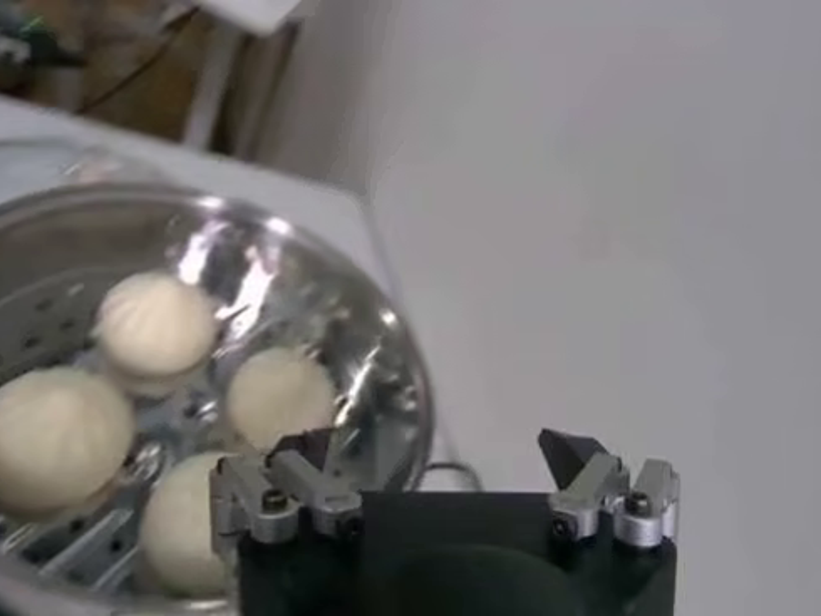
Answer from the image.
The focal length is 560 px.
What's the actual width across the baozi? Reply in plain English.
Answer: I'd estimate 75 mm.
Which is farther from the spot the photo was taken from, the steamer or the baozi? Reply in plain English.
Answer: The steamer is further away.
